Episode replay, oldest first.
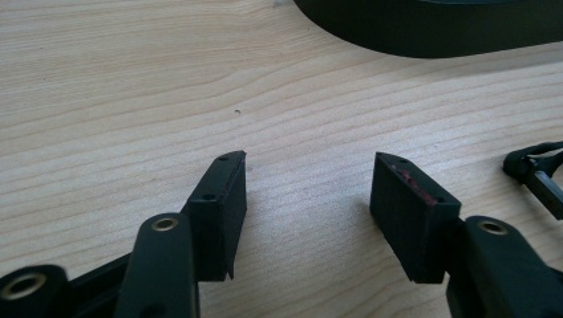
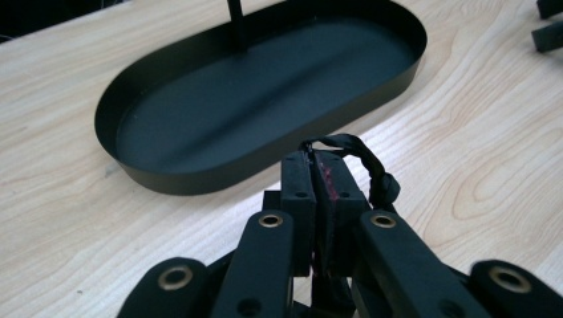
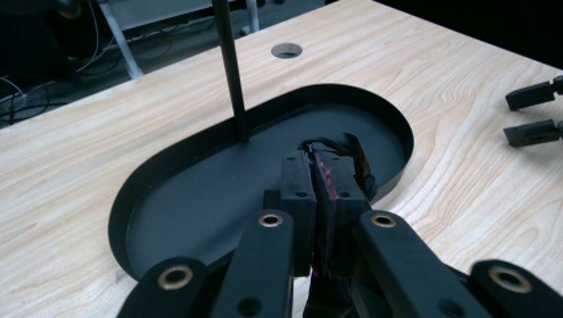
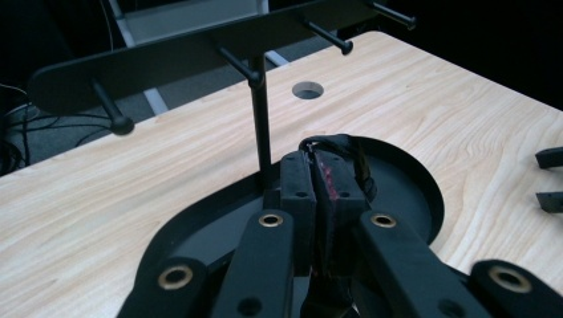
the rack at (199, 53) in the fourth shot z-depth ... 16 centimetres
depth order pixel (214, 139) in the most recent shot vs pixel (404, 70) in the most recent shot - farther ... pixel (404, 70) in the most recent shot
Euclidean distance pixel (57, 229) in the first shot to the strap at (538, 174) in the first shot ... 18 centimetres
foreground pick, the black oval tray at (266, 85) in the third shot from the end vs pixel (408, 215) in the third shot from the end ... pixel (408, 215) in the third shot from the end
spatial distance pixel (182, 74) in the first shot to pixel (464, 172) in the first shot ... 14 centimetres
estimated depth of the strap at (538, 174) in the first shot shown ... 10 centimetres
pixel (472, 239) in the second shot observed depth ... 18 centimetres
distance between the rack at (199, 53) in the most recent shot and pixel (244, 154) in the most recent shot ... 21 centimetres
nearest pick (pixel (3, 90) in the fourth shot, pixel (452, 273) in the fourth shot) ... pixel (452, 273) in the fourth shot
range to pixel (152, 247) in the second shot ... 19 centimetres
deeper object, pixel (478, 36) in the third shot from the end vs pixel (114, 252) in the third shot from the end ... pixel (478, 36) in the third shot from the end
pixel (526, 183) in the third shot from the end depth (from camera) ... 20 centimetres
